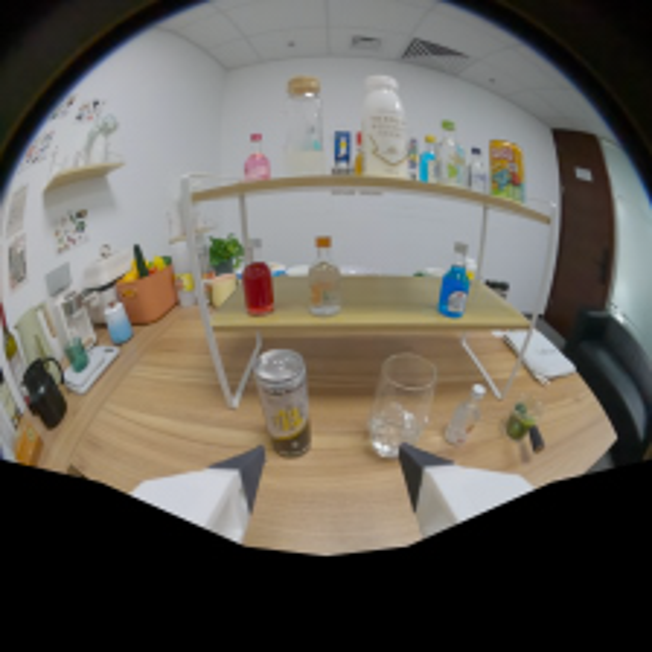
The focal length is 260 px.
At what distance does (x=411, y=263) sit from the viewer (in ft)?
6.854

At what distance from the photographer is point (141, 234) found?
0.945 metres

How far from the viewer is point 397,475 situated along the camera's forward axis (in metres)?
0.276

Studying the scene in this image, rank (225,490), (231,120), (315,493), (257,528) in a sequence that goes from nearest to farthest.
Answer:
1. (225,490)
2. (257,528)
3. (315,493)
4. (231,120)

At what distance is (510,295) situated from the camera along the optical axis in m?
2.169

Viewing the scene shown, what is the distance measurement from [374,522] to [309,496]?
0.084 metres

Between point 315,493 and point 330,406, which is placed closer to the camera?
point 315,493

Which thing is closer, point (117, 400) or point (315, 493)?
point (315, 493)

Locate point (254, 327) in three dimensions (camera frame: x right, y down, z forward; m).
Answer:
(-0.088, 0.000, 0.307)

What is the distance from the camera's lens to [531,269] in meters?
2.002

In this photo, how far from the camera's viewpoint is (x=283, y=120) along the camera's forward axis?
1508 mm

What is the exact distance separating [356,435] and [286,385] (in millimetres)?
161

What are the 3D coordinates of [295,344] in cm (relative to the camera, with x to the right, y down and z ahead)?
(-6.8, 3.8, 55.7)

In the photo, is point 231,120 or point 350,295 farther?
point 231,120

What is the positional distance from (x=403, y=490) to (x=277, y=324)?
0.854 feet

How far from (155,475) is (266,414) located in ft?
0.678

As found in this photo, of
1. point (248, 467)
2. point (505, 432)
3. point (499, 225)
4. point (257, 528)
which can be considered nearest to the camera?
point (248, 467)

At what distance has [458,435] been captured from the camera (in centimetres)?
29.6

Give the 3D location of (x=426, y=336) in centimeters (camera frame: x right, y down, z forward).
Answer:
(24.0, 2.0, 57.7)

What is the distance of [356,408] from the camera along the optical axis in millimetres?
387

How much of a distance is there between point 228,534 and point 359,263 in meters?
2.164

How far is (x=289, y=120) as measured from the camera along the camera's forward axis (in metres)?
0.206

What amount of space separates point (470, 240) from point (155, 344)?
2.385m
